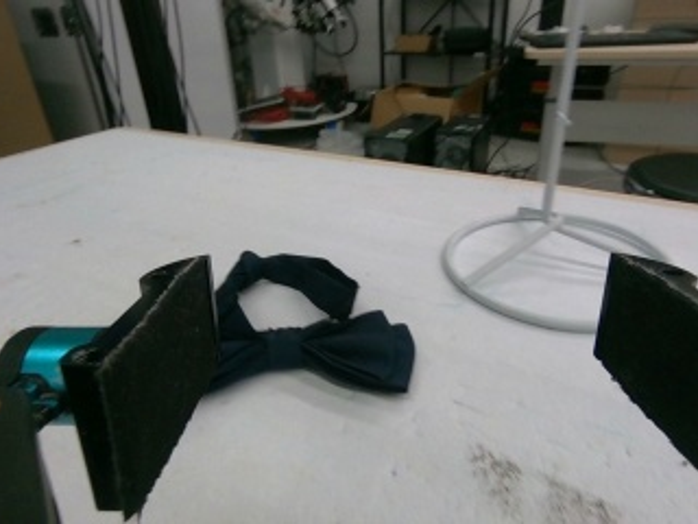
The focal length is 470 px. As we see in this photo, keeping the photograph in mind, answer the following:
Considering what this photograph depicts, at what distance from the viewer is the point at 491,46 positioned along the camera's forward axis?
2735 mm

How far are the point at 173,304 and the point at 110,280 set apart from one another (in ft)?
0.837

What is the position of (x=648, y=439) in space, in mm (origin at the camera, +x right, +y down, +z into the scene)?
(117, 69, 180)

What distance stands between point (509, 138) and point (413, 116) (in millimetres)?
1027

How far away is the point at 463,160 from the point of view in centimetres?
174.4

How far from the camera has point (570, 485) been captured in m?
0.167

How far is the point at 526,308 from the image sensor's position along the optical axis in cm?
25.1

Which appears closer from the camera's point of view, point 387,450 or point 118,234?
point 387,450

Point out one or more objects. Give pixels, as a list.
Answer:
- bow tie [317, 328]

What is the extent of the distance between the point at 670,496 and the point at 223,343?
18.5cm

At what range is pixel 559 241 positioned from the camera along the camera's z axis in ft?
1.017

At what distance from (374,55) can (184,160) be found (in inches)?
122.30

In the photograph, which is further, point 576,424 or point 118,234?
point 118,234

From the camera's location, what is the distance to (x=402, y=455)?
182 mm

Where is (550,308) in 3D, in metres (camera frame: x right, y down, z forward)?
(0.107, 0.025, 0.249)

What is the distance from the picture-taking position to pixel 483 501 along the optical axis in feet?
0.538

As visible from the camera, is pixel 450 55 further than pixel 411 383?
Yes

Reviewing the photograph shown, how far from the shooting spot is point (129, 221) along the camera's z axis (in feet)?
1.265
